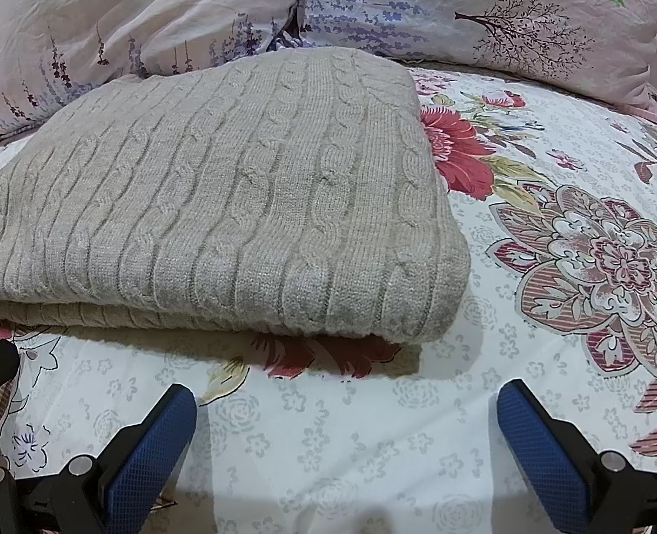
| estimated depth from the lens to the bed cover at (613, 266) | 0.140 m |
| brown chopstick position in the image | not in frame |
